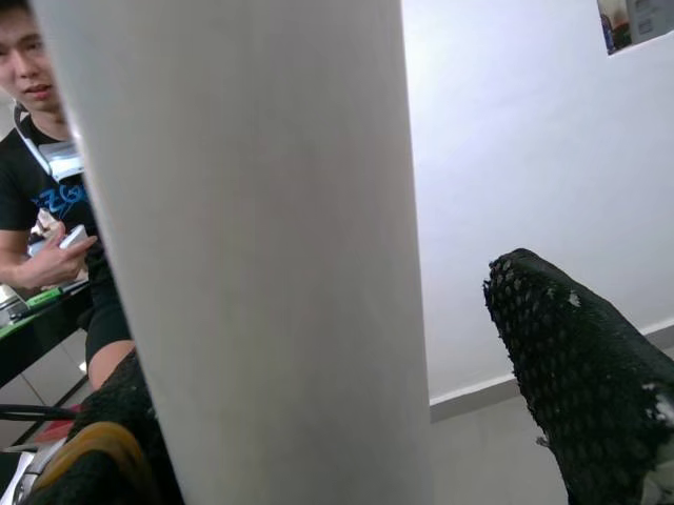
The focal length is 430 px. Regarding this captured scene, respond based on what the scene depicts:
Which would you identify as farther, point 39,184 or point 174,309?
point 39,184

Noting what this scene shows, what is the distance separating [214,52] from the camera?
0.138ft

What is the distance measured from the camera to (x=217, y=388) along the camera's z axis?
5.0 cm

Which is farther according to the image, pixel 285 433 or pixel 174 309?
pixel 174 309

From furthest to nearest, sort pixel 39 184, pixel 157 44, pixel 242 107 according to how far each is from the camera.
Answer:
pixel 39 184 > pixel 157 44 > pixel 242 107

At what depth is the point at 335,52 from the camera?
0.045 metres

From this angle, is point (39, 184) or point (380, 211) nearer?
point (380, 211)

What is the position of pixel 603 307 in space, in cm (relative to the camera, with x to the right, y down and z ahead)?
(4.4, 1.0, 7.0)

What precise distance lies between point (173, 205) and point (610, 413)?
0.242 ft

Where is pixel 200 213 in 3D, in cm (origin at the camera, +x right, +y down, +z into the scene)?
(-2.2, -0.5, 6.9)

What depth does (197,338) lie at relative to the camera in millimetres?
75

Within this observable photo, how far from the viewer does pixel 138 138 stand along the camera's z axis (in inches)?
2.67

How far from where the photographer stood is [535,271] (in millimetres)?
84

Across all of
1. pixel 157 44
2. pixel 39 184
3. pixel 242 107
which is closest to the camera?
pixel 242 107

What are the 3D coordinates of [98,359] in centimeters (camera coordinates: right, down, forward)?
(-49.4, 23.3, 87.7)

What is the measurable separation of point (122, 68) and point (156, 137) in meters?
0.011

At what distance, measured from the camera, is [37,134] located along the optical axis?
3.430 ft

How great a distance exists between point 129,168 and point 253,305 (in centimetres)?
3.9

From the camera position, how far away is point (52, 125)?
3.351ft

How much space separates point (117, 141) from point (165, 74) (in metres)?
0.014

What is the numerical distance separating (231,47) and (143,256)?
1.79 inches

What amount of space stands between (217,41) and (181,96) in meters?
0.026

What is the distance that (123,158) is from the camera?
70mm
